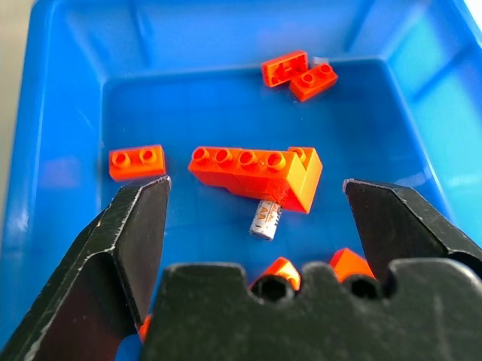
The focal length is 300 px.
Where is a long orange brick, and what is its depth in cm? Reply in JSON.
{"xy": [251, 168], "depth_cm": 14.9}
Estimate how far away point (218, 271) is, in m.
0.055
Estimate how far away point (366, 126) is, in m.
0.195
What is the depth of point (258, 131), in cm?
19.0
